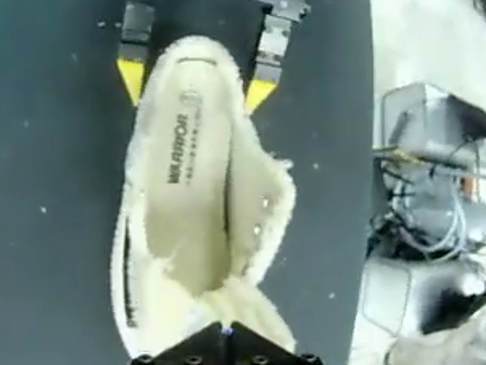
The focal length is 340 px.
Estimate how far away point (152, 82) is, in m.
0.21
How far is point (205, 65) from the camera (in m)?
0.24
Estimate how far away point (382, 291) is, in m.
0.98
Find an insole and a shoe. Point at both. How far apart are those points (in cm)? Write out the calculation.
Insole: pixel (192, 119), depth ≈ 24.5 cm
Shoe: pixel (206, 208), depth ≈ 24.8 cm
Offset across the image ≈ 6.6 cm
Depth offset = 24.8 - 24.5 = 0.3 cm
Distance = sqrt(offset across the image^2 + depth offset^2) = sqrt(6.6^2 + 0.3^2) = 6.6 cm
